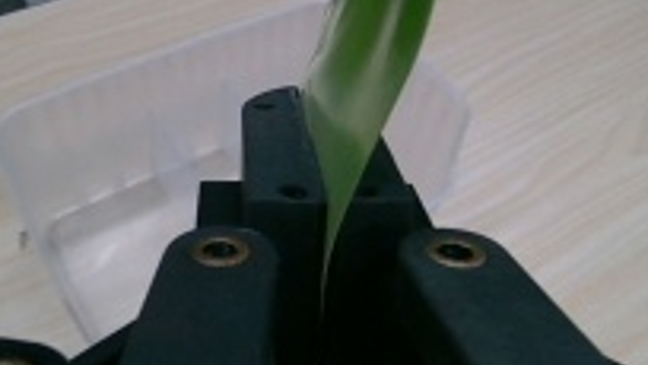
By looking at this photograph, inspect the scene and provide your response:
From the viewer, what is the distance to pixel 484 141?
1.628ft

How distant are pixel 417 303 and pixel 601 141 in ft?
1.558

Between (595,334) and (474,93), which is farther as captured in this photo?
(474,93)

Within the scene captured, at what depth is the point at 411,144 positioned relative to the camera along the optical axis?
436 mm

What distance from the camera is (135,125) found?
0.408 meters

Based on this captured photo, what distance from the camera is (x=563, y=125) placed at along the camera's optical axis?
0.514m

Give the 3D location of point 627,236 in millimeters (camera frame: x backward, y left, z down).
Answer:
(-456, -188, 33)

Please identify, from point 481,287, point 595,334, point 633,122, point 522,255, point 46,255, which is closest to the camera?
point 481,287

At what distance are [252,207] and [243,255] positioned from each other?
0.011 metres

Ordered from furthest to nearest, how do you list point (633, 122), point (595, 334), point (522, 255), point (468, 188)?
point (633, 122), point (468, 188), point (522, 255), point (595, 334)

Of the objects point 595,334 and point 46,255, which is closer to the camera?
point 46,255

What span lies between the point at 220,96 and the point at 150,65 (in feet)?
0.198

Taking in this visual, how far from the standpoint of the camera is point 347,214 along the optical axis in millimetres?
86

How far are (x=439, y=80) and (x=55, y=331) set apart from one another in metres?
0.255

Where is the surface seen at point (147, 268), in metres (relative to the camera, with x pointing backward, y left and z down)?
(-0.401, 0.104, 0.050)

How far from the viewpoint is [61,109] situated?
368mm

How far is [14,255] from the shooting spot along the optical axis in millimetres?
397

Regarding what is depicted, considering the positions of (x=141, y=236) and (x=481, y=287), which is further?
(x=141, y=236)

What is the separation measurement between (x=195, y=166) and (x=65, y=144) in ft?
0.306

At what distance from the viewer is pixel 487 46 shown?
1.847 ft

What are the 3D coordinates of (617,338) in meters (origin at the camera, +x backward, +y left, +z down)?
(-0.409, -0.163, 0.086)

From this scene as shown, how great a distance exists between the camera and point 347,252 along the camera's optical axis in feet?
0.286

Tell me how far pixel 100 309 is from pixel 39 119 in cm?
11.2
